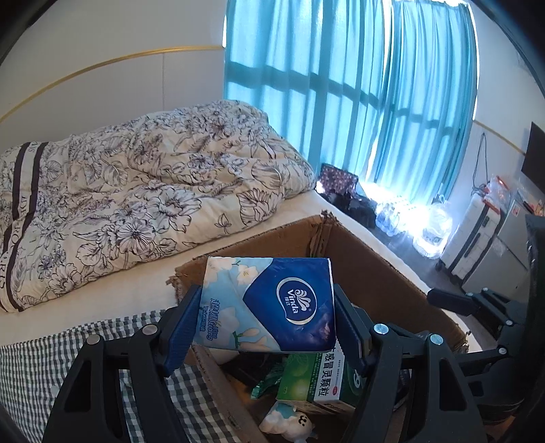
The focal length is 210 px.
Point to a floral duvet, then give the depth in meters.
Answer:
(136, 190), 0.462 meters

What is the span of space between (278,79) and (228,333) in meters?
1.395

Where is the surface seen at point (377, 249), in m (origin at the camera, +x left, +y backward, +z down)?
(-0.263, -0.436, 0.036)

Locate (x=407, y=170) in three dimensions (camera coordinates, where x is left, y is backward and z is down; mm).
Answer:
(-1357, -1585, -596)

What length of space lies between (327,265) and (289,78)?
1.404 metres

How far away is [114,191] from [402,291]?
67.4 centimetres

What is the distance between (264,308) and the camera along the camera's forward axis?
0.311ft

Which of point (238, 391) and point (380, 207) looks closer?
point (238, 391)

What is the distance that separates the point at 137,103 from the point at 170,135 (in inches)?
20.99

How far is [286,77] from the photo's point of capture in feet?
3.452

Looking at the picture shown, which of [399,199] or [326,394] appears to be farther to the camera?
[399,199]

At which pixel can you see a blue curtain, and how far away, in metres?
(358, 89), 1.320 metres

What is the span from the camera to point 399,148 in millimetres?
1594

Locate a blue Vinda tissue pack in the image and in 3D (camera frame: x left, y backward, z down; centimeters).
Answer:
(272, 303), at (-0.4, -9.6, 3.3)

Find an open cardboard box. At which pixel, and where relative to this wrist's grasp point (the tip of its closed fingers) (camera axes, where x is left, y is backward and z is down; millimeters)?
[374,272], offset (-138, -103, 14)

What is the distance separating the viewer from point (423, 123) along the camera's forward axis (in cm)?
125.5

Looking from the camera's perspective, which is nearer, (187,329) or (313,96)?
(187,329)

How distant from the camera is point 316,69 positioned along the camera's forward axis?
3.668 feet

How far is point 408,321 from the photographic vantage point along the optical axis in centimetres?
19.8

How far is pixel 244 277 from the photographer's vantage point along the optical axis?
10.4 cm

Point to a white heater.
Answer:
(477, 234)

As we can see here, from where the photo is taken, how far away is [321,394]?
0.484 feet
